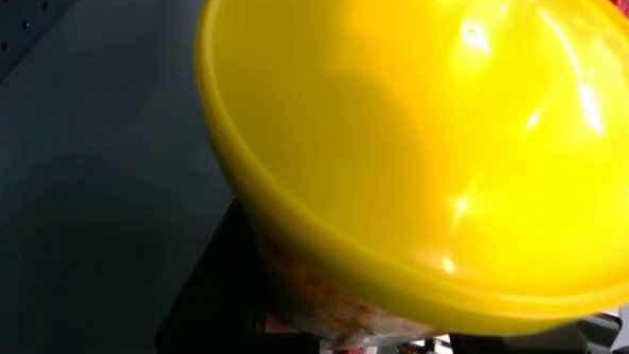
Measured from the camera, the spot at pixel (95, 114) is 26 centimetres away.
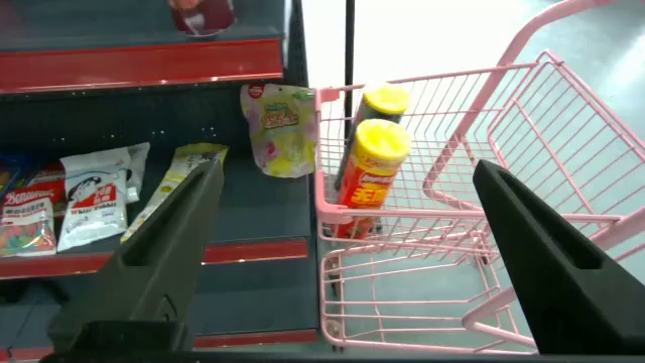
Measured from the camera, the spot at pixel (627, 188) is 142 centimetres away.
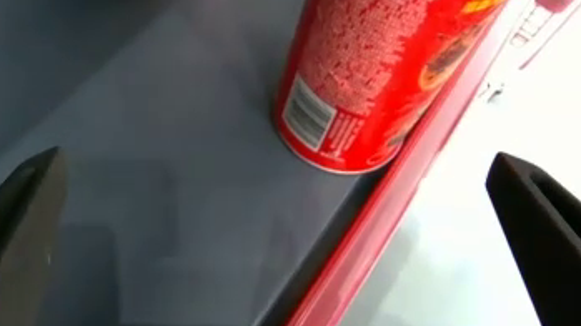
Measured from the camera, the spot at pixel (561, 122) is 156 centimetres away.
